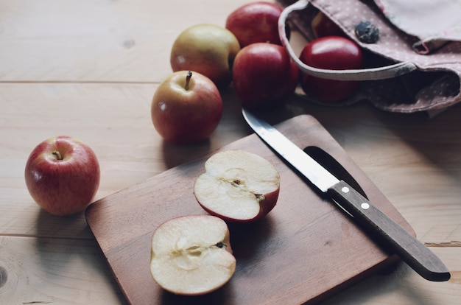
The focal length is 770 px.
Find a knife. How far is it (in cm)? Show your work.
Pixel: (352, 202)
Edges: (241, 111), (448, 279)
Size in the image = sqrt((448 - 241)^2 + (279 - 111)^2) = 267 px
Physical size: about 22.9 cm
Depth = focal length * physical size / size in the image = 770 * 22.9 / 267 = 66.0 cm
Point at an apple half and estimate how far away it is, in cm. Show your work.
Pixel: (238, 186)
Edges: (194, 185), (279, 187)
Size in the image = sqrt((279 - 194)^2 + (187 - 185)^2) = 85 px
Physical size: about 7.3 cm
Depth = focal length * physical size / size in the image = 770 * 7.3 / 85 = 66.1 cm
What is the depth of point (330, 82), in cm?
79.2
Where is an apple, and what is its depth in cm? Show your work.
Pixel: (191, 255)
Edges: (150, 266), (230, 244)
Size in the image = sqrt((230 - 150)^2 + (266 - 244)^2) = 83 px
Physical size: about 6.5 cm
Depth = focal length * physical size / size in the image = 770 * 6.5 / 83 = 60.3 cm
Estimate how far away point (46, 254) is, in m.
0.672
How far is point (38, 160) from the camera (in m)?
0.670
